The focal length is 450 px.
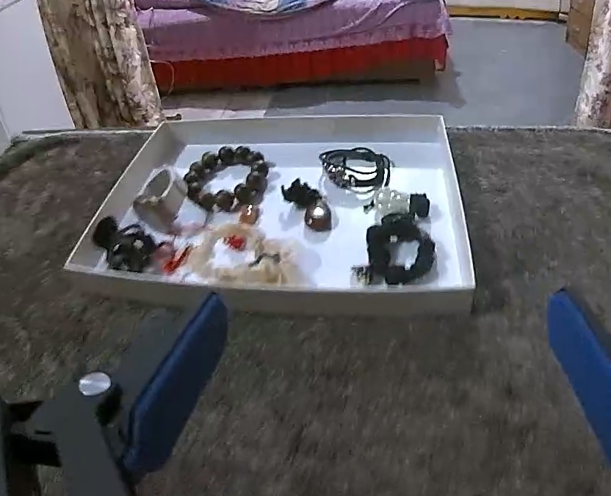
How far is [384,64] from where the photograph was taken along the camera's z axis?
6.938ft

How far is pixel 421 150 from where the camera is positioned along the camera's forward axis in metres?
0.466

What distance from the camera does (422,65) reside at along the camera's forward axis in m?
2.091

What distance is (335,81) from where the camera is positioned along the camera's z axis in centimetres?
229.3

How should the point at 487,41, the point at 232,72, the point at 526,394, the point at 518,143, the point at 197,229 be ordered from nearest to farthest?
1. the point at 526,394
2. the point at 197,229
3. the point at 518,143
4. the point at 232,72
5. the point at 487,41

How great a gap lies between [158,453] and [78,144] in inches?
23.67

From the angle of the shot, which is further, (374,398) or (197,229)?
(197,229)

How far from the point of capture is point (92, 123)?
157.5cm

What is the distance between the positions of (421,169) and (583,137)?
0.215 metres

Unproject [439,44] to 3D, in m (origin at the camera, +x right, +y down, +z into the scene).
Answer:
(0.644, -0.993, 1.986)

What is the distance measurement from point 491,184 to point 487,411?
0.240 m

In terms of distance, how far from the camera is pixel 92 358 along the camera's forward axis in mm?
325

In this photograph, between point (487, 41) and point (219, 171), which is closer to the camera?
point (219, 171)

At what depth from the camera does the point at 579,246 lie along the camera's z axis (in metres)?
0.341

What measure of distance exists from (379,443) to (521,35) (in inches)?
128.66

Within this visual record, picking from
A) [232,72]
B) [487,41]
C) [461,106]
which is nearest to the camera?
[461,106]

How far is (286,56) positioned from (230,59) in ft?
0.991

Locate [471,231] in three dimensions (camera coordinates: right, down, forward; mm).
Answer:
(144, -12, 376)

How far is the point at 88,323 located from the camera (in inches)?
13.74

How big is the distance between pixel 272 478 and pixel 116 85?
168.0 centimetres

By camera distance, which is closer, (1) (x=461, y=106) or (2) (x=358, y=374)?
(2) (x=358, y=374)

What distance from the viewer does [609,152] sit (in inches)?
16.64

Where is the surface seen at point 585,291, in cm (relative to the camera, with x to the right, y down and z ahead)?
(21.6, 4.3, 30.7)
